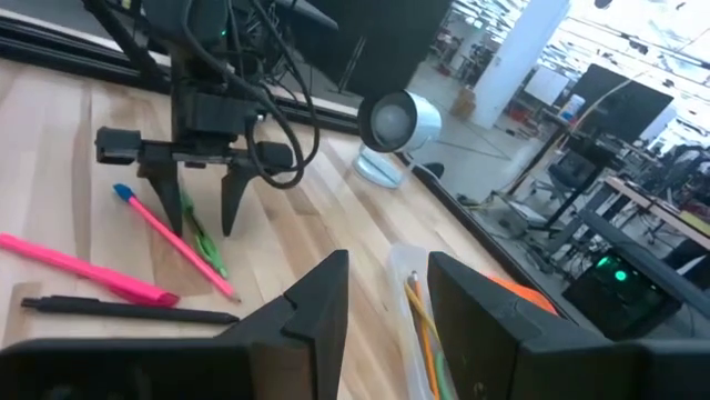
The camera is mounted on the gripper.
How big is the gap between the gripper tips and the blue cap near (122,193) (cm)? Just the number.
34.8
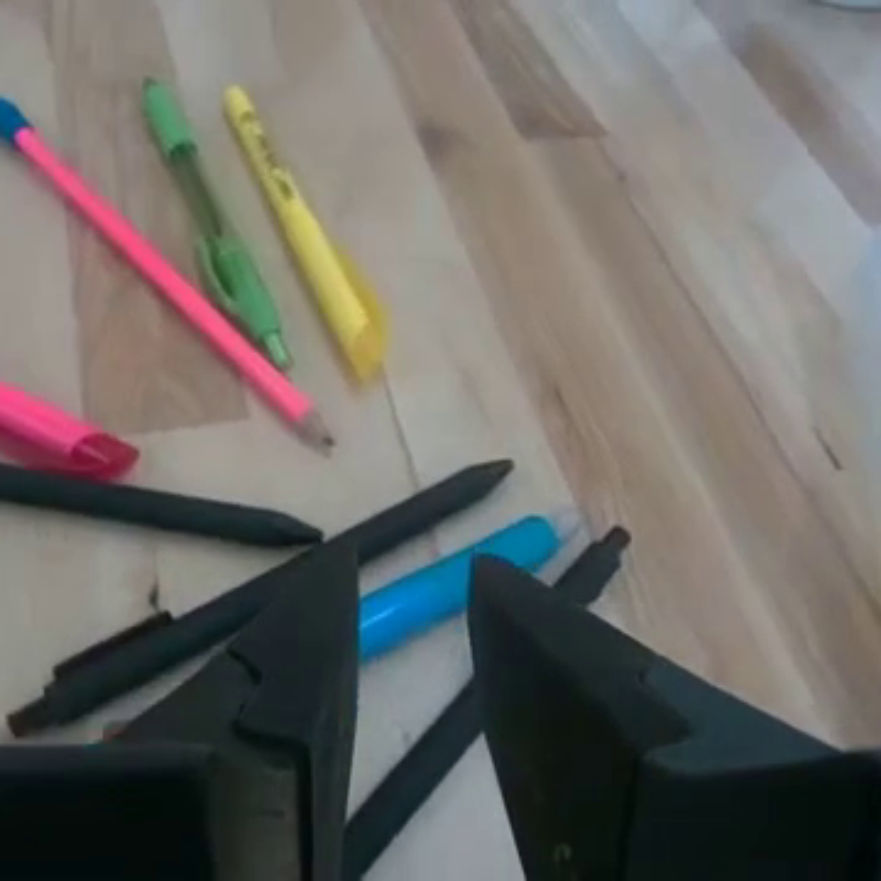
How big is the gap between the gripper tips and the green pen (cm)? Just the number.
18.9
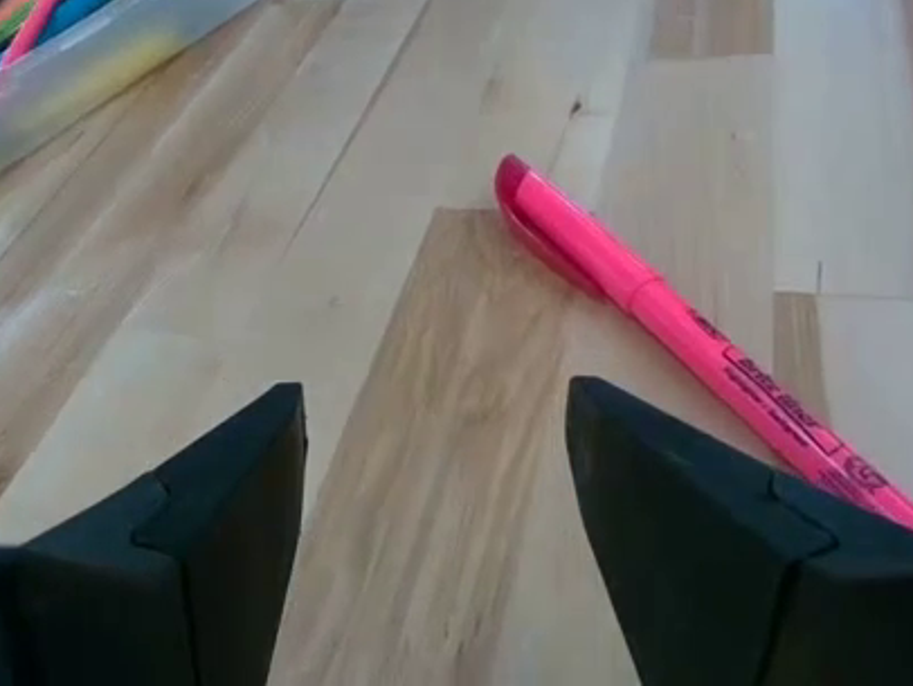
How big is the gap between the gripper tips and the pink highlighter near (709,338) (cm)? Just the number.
7.6
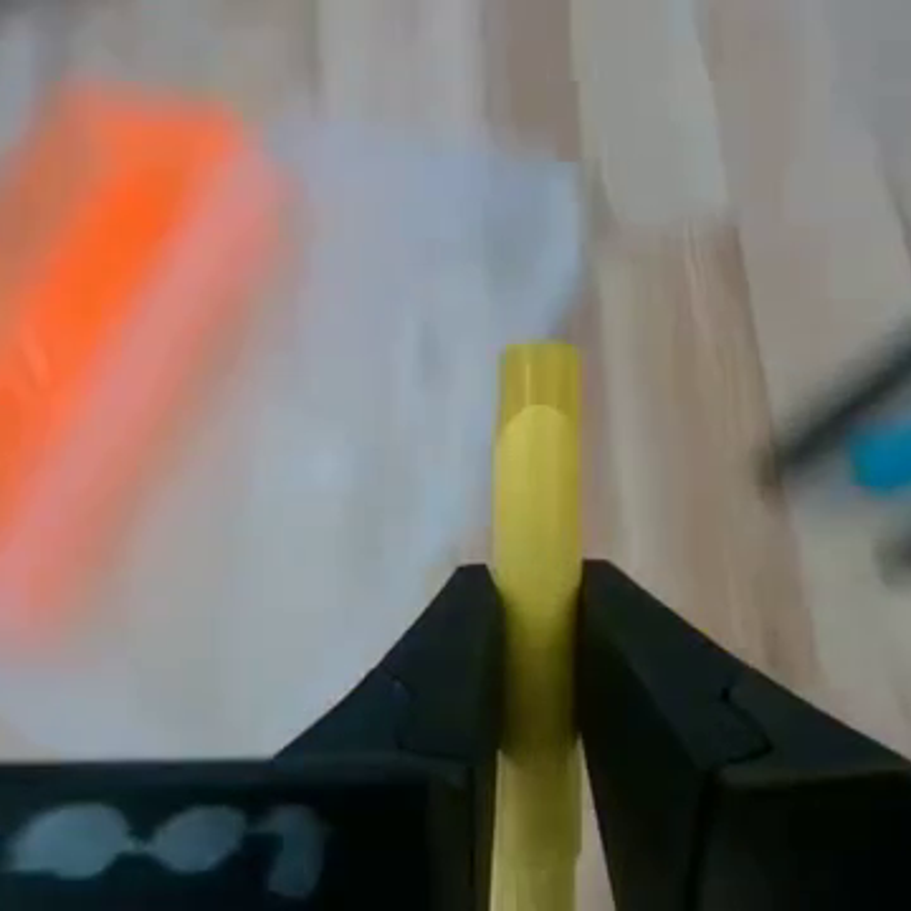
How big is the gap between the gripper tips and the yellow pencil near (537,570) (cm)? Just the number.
1.7
